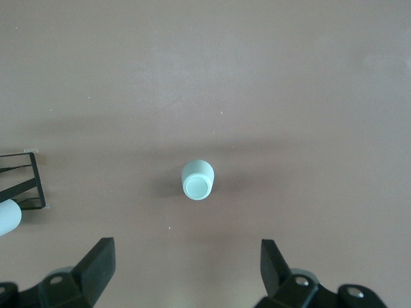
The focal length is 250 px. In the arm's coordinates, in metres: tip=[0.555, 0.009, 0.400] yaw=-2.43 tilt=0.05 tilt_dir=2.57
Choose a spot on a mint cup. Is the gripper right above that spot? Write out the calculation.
Mint cup: at (198, 179)
Spot straight below the gripper: (197, 152)
Gap right in the image ≈ 0.000 m
Gap up in the image ≈ -0.043 m
Image right, in the arm's axes = (cos(yaw), sin(yaw)) = (cos(-2.43), sin(-2.43)) = (-0.757, -0.653)
Image up, in the arm's axes = (-sin(yaw), cos(yaw)) = (0.653, -0.757)
Move = gap right × image right + gap up × image up = 0.000 × (-0.757, -0.653) + (-0.043) × (0.653, -0.757) = (-0.028, 0.033) m
Target = tip + move = (0.555, 0.009) + (-0.028, 0.033) = (0.527, 0.042) m
Length of the move = √((-0.028)² + 0.033²) = 0.043 m
Lined up (within 0.02 m)? 0.043 ≥ 0.02, so no
